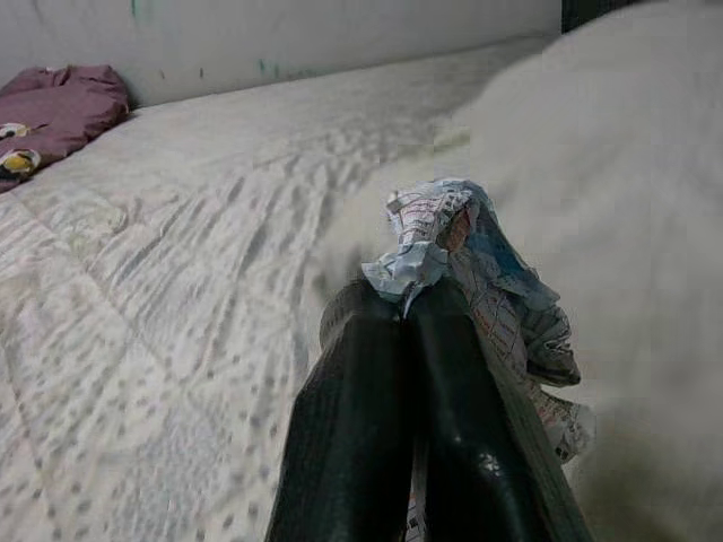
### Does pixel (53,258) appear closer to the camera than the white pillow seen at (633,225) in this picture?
no

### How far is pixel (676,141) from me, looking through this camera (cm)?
20.7 cm

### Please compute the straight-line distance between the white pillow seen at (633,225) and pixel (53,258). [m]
0.644 m

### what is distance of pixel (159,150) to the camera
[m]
0.928 m

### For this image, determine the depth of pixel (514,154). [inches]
9.5 in

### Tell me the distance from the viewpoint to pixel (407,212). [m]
0.094 m

